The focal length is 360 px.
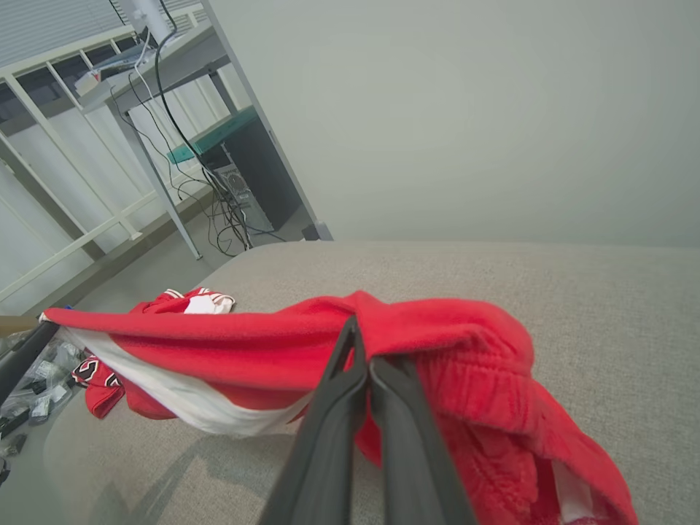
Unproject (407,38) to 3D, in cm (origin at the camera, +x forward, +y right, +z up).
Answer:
(61.0, 9.6, 36.8)

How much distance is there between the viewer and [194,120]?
2.042m

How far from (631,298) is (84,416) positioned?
0.678m

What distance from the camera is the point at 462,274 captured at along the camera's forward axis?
0.415m

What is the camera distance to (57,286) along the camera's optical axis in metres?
1.715

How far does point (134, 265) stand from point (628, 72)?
2.032 m

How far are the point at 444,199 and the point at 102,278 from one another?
1.716m

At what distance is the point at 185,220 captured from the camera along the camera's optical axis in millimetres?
2003

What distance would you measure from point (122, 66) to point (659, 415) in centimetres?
136.1

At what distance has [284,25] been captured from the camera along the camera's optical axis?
0.712 m

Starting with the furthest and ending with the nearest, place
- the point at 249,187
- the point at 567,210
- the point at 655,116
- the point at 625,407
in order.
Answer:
1. the point at 249,187
2. the point at 567,210
3. the point at 655,116
4. the point at 625,407

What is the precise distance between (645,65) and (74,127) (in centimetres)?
211.9

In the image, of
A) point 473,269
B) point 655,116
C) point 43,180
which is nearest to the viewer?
point 473,269

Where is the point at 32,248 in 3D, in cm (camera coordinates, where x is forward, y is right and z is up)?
(164.4, -142.6, 6.3)

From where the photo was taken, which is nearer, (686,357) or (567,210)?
(686,357)

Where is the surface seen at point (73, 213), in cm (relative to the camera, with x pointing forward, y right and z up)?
(174.3, -130.3, 23.0)

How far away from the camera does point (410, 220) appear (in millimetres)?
862

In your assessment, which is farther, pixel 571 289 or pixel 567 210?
pixel 567 210

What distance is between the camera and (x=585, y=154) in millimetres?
569

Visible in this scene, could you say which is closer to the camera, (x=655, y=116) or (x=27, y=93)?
(x=655, y=116)

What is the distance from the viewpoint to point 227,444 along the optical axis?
13.31 inches

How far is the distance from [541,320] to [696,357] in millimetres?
111

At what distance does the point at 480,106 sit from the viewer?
61.6cm
